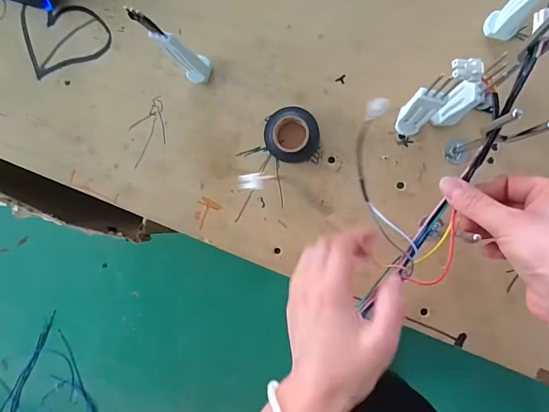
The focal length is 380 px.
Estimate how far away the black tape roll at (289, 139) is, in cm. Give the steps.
Opposite edges: (291, 106), (291, 163)
Actual size ~ 5.9 cm
Size in the image = 163 - 106 = 57 px
Distance = focal length * actual size / size in the image = 380 * 5.9 / 57 = 39.3 cm
